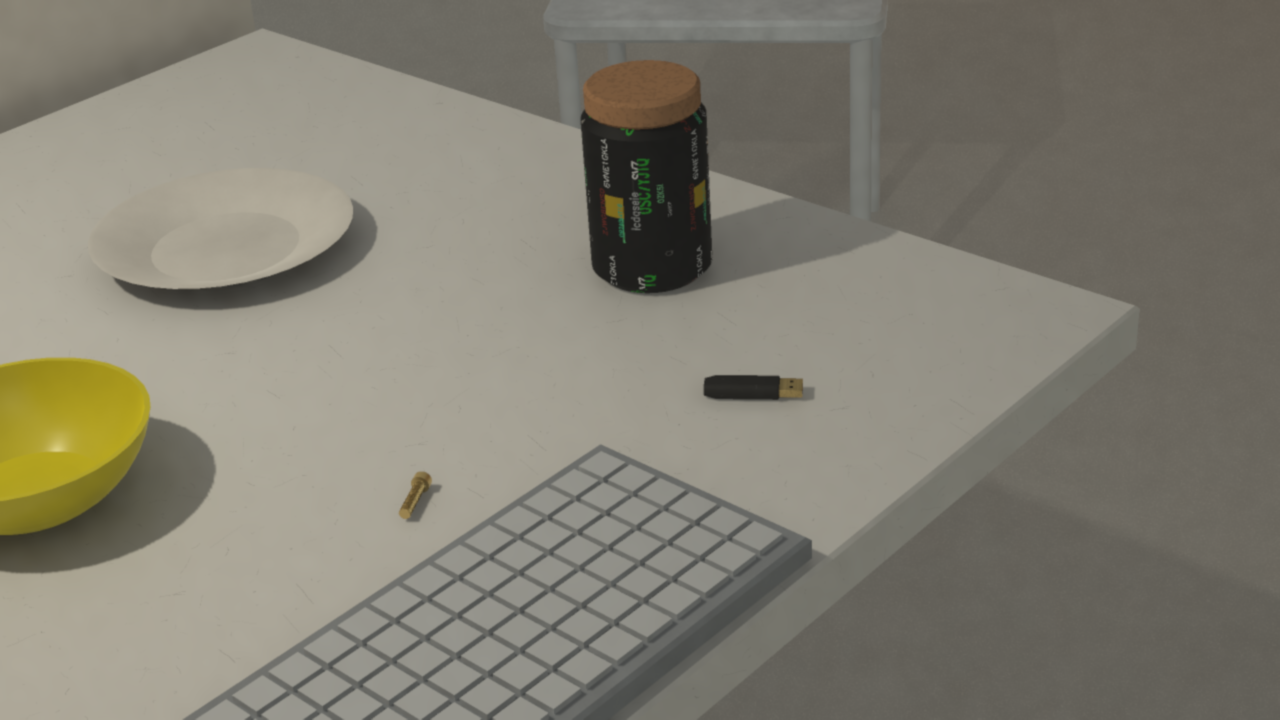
<question>distance from camera to pixel (633, 576), in cm? Use a full sentence.</question>
<answer>Measured from the camera, pixel (633, 576) is 85.0 centimeters away.</answer>
<question>distance from camera to the bolt near (415, 493), in cm? Use a full sentence.</question>
<answer>Measured from the camera, the bolt near (415, 493) is 93.2 centimeters away.</answer>
<question>distance from camera to the jar near (647, 175), in cm? Use a full sentence.</question>
<answer>Measured from the camera, the jar near (647, 175) is 105.8 centimeters away.</answer>
<question>distance from camera to the plug near (752, 387), in cm? Use a full sentence.</question>
<answer>Measured from the camera, the plug near (752, 387) is 99.5 centimeters away.</answer>
<question>distance from camera to pixel (224, 221), in cm? Use a full sentence.</question>
<answer>Measured from the camera, pixel (224, 221) is 120.3 centimeters away.</answer>
<question>distance from camera to pixel (879, 447), in cm? Use a full sentence.</question>
<answer>Measured from the camera, pixel (879, 447) is 95.6 centimeters away.</answer>
